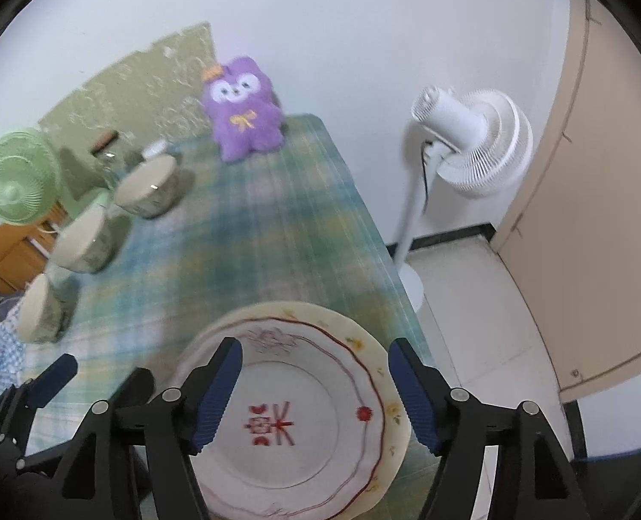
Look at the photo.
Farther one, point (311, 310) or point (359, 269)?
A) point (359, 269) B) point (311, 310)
A)
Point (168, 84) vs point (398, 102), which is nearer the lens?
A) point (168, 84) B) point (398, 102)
A)
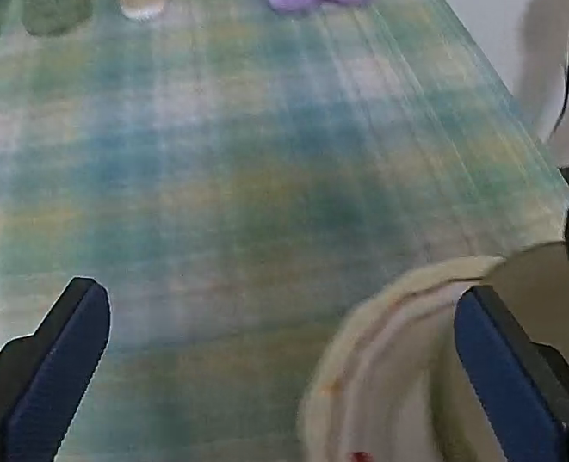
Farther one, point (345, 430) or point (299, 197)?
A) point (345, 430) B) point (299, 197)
B)
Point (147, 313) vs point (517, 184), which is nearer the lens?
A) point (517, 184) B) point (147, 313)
B)
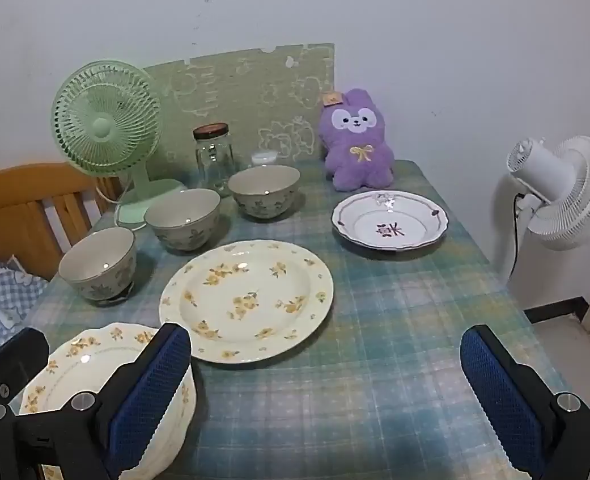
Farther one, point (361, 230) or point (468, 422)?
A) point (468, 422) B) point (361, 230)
B)
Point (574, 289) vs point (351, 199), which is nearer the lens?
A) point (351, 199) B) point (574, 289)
A)
